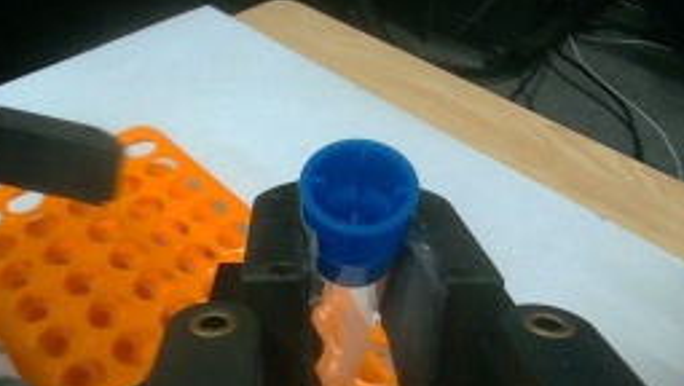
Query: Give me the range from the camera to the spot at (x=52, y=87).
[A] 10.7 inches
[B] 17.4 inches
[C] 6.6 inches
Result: [B]
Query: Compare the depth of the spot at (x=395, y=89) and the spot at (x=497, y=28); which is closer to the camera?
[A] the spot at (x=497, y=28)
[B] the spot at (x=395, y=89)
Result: [B]
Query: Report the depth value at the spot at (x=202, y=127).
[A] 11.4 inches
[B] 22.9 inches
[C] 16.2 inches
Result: [C]
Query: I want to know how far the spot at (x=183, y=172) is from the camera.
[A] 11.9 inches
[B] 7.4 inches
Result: [A]
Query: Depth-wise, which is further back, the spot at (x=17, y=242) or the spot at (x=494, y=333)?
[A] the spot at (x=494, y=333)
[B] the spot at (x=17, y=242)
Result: [B]
